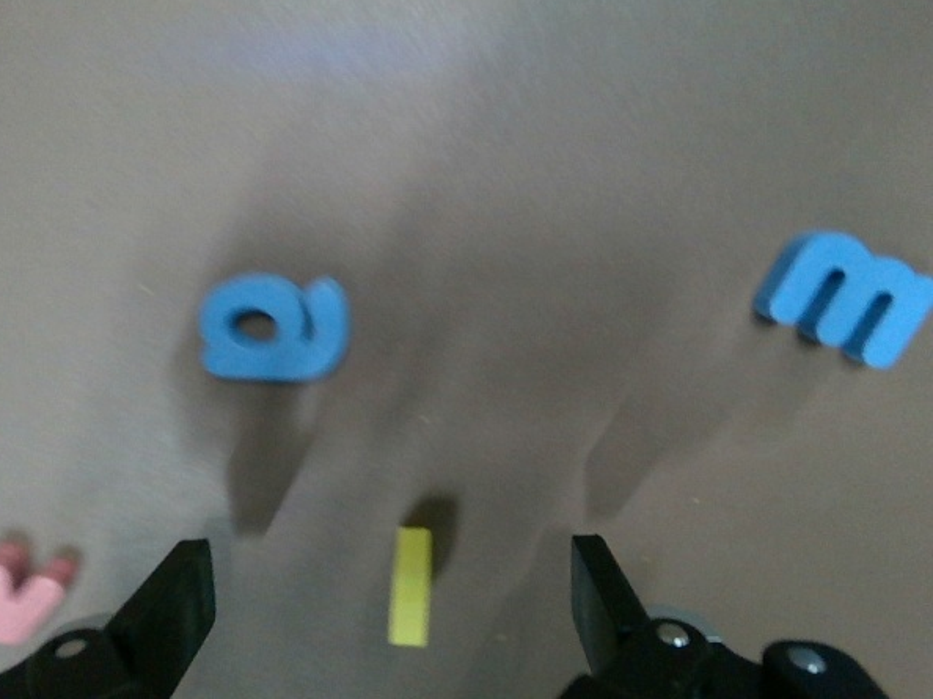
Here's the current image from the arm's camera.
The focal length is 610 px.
Query: How much left-right adjustment before the fingers are lined up with the yellow letter @ column 410, row 586? I need it in cm. Reply in plain English.
Result: The sideways correction needed to align the end effector with the yellow letter @ column 410, row 586 is 0.5cm to the right.
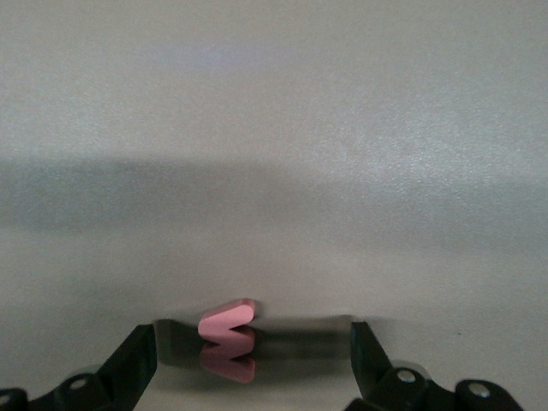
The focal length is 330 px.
Query: How much left-right adjustment before the fingers are lined up with the pink-red zigzag letter @ column 227, row 330? I need it in cm. Reply in plain English.
Result: The sideways correction needed to align the end effector with the pink-red zigzag letter @ column 227, row 330 is 1.0cm to the left.
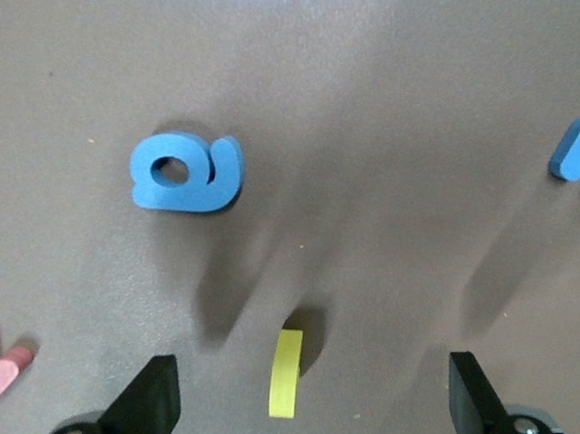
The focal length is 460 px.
Query: How much left-right adjustment before the fingers are lined up with the blue a-shaped letter @ column 185, row 172? I need it in cm. Reply in plain English.
Result: The sideways correction needed to align the end effector with the blue a-shaped letter @ column 185, row 172 is 3.9cm to the left.
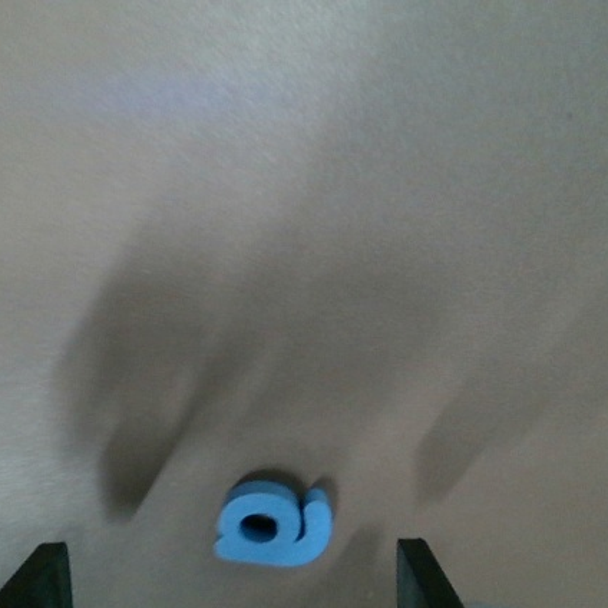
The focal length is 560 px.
Query: How much left-right adjustment before the fingers are lined up with the small blue letter @ column 274, row 521? I need it in cm. Reply in plain English.
Result: The sideways correction needed to align the end effector with the small blue letter @ column 274, row 521 is 1.2cm to the right.
